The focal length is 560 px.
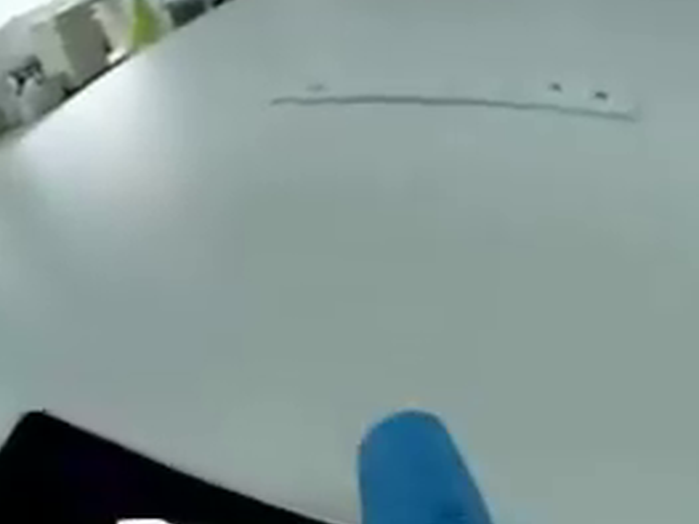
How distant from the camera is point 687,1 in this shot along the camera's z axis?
0.574 meters

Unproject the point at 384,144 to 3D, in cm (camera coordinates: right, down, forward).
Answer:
(2.1, -7.8, 36.8)

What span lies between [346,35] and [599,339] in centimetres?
49.4

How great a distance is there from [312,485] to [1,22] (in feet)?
16.989

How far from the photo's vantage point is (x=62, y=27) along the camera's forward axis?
3761 millimetres

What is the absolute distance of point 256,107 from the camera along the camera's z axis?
48.0 centimetres

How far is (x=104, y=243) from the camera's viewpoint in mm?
366

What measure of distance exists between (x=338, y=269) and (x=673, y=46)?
1.352 ft

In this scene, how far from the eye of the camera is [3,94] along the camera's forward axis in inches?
155.35

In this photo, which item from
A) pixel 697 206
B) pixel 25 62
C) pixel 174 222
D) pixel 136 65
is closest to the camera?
pixel 697 206

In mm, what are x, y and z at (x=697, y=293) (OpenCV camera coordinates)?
(152, 8, 214)

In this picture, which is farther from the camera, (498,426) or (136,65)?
(136,65)

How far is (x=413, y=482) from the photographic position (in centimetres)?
12.4

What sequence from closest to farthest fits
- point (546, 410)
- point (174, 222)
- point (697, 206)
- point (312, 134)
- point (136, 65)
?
point (546, 410), point (697, 206), point (174, 222), point (312, 134), point (136, 65)

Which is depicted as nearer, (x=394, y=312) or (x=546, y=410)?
(x=546, y=410)

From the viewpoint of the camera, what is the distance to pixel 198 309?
281 mm

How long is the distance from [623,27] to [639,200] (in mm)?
334

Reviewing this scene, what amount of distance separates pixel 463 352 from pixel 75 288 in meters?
0.251

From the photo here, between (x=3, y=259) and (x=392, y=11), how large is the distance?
1.661 feet

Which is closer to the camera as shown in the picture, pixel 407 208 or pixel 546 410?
pixel 546 410

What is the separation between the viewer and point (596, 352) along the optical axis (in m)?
0.204

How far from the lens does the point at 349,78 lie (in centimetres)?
48.0

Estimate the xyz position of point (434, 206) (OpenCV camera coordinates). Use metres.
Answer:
(0.045, -0.031, 0.301)
